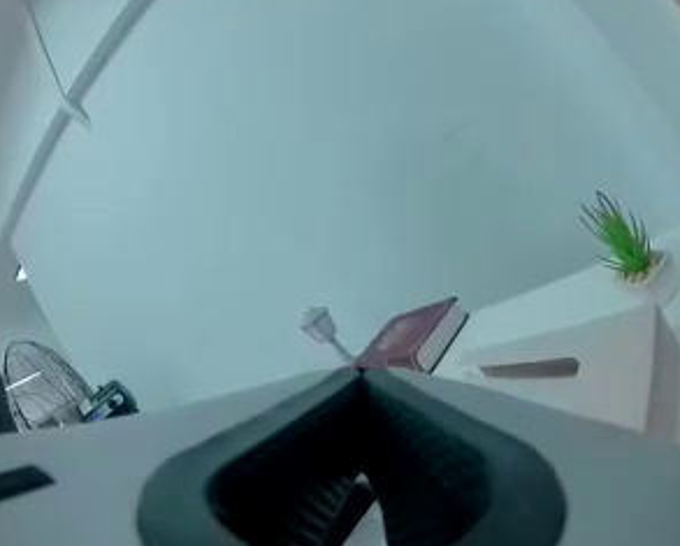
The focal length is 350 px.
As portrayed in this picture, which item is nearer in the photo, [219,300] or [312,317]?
[312,317]

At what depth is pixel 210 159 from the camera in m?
0.99

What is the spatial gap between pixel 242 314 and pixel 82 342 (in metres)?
0.97

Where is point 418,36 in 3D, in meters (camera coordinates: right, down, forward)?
(0.192, -0.577, 0.717)

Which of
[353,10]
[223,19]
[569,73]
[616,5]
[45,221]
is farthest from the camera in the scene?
[45,221]

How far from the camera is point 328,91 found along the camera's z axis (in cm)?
83.0

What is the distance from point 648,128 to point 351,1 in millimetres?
794

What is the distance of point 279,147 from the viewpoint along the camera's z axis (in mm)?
918

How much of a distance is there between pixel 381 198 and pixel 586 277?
0.55 meters

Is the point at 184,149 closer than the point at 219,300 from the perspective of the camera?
Yes

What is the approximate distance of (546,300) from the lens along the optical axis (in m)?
0.48

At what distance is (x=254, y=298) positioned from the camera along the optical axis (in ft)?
3.60

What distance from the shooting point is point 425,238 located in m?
0.88

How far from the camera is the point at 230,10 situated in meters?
0.83

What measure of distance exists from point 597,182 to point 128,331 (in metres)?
1.66

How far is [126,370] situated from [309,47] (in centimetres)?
145.7

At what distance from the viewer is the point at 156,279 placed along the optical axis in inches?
47.42

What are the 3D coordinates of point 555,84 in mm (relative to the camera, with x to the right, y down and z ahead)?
(514, -424, 655)

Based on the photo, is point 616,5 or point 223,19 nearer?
point 616,5

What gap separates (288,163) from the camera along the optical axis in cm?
92.5

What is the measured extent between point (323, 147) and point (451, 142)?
1.096ft

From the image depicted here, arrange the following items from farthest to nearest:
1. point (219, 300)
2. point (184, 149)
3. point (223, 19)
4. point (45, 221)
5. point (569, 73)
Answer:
1. point (45, 221)
2. point (219, 300)
3. point (184, 149)
4. point (223, 19)
5. point (569, 73)

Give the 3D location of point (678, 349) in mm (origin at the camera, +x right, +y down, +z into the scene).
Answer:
(288, 85, 235)
